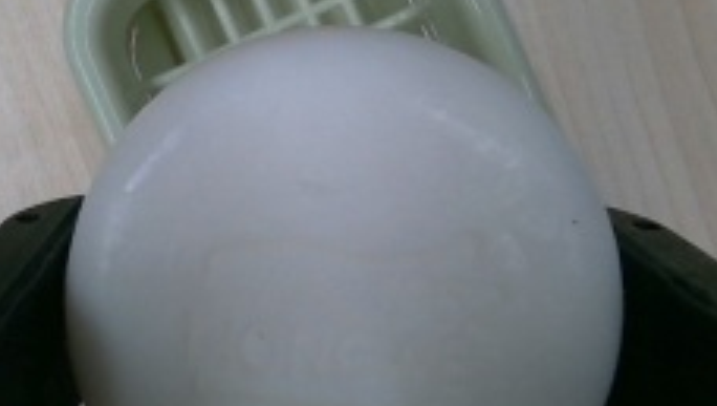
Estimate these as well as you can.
From the lens, point (x=394, y=310) is about 6.7cm away.
The camera is separated from point (x=479, y=89) by 7.2cm.
Point (x=489, y=269) lies at roughly 6.8cm from the camera.
The estimated depth of point (x=573, y=48) from the camera is 17.8cm.
The vector from point (x=479, y=89) to point (x=573, y=48) has a length of 11.7cm.
As for point (x=45, y=20) and point (x=419, y=184), the farther away is point (x=45, y=20).
Measured in 3D, the distance from point (x=419, y=184) to point (x=489, y=269) is 1.1cm.
The distance of point (x=674, y=300) from point (x=394, y=310) is about 3.2cm.
